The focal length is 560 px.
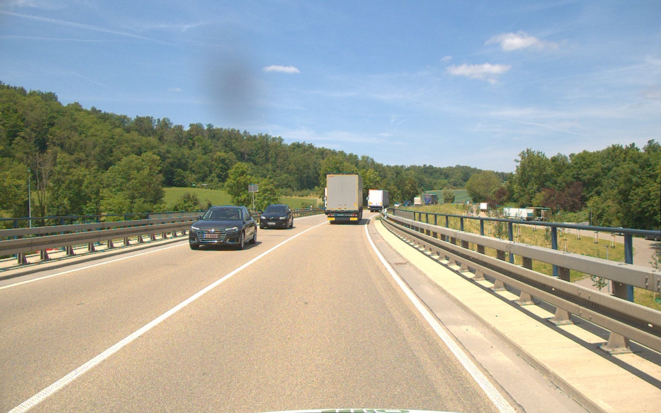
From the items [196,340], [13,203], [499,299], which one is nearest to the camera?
[196,340]

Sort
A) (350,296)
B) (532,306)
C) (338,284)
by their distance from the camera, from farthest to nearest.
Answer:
(338,284) → (350,296) → (532,306)

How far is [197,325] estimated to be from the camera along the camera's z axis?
7.11 m

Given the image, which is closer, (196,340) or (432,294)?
(196,340)

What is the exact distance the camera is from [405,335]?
6.63m

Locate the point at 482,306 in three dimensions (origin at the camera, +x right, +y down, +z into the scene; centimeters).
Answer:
(213, 143, 807)

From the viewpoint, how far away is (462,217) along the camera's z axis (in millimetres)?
16880

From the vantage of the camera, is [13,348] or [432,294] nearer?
[13,348]

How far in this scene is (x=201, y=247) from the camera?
19.7 m

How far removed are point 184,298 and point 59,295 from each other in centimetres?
215

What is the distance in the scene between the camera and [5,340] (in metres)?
6.34

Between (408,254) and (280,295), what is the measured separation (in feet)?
25.8

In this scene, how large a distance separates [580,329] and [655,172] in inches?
3183

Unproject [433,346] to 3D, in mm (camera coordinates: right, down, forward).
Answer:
(1092, 1527, 6214)

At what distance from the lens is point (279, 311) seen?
8.11m

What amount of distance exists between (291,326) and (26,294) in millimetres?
5175

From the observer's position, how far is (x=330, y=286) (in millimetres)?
10757

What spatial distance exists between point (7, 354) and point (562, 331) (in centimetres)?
600

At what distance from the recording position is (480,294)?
9.15 metres

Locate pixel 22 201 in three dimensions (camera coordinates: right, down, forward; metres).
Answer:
(-22.41, -0.08, 39.72)

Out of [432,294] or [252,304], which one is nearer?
[252,304]

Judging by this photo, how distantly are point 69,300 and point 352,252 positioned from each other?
36.3ft

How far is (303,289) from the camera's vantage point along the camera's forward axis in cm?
1023
